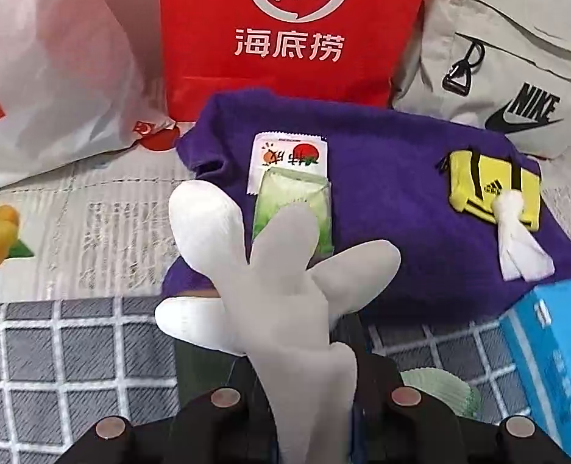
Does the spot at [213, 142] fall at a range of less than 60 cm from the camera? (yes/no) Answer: yes
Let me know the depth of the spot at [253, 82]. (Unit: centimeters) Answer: 32.9 cm
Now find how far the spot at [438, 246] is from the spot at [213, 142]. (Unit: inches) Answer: 8.0 in
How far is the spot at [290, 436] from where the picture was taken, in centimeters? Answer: 8.0 cm
